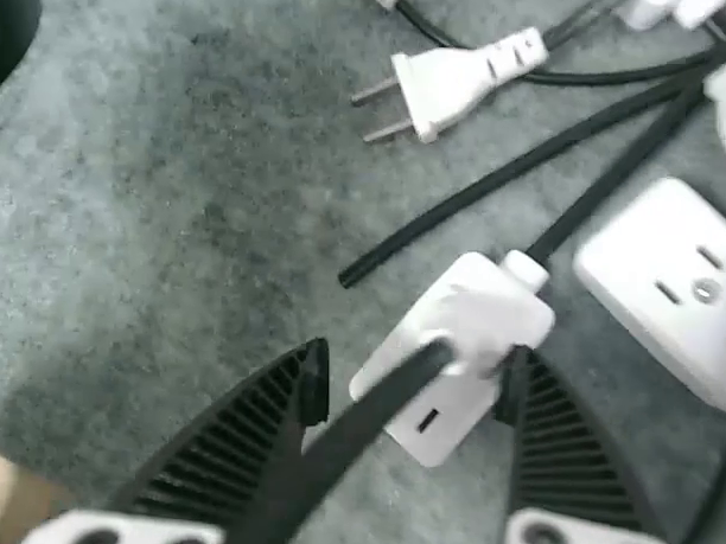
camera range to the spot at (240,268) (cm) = 16.6
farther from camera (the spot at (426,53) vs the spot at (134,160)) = spot at (134,160)
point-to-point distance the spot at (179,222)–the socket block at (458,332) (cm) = 9.6
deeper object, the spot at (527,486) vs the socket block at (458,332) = socket block at (458,332)
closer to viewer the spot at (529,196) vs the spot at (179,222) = spot at (529,196)
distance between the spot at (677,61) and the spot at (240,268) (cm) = 13.5
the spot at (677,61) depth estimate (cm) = 13.9
